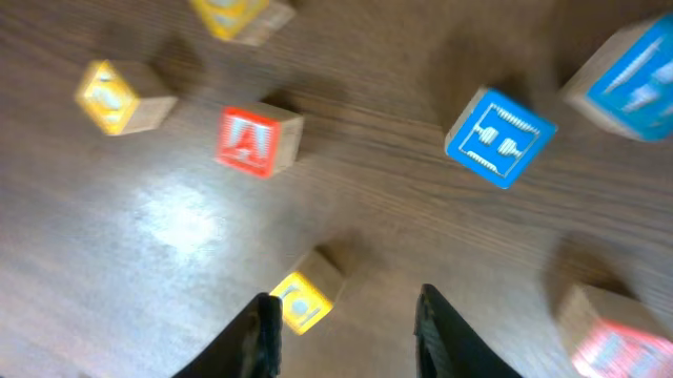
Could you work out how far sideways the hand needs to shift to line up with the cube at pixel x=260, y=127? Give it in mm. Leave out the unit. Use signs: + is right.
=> -36
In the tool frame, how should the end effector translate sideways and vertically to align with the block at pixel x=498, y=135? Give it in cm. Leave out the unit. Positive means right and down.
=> 6.5, -3.2
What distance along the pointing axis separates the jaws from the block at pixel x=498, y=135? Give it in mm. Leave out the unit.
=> 61
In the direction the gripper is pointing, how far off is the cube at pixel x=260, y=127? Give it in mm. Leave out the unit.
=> 90
